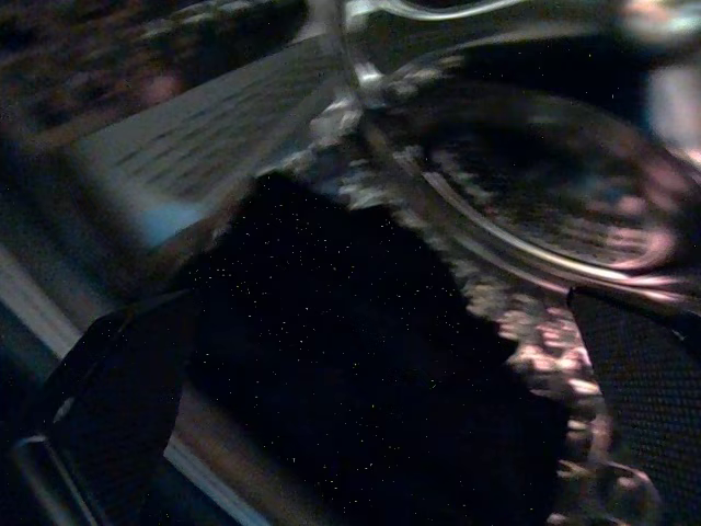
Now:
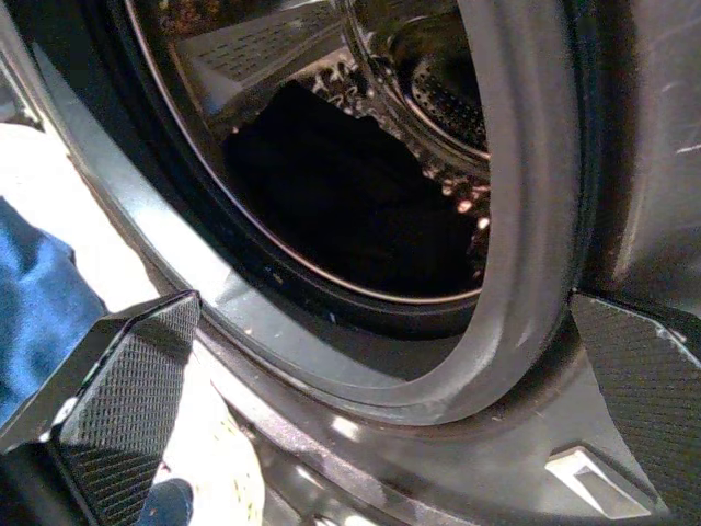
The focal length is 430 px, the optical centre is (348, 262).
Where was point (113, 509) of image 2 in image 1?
on the gripper
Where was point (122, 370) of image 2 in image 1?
on the gripper
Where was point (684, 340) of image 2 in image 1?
on the gripper
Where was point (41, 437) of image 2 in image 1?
on the gripper
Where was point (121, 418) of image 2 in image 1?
on the gripper
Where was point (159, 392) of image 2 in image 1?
on the gripper
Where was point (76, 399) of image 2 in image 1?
on the gripper
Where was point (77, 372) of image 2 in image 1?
on the gripper
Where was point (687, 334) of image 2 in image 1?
on the gripper
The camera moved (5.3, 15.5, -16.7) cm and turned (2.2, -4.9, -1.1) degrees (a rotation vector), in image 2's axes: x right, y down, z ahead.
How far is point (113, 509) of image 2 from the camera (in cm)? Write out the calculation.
Same point in image 1: it moves with the camera, so can't triangulate
Estimated depth ≈ 6.8 cm
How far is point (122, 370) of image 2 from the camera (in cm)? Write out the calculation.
Same point in image 1: it moves with the camera, so can't triangulate
Estimated depth ≈ 7.2 cm
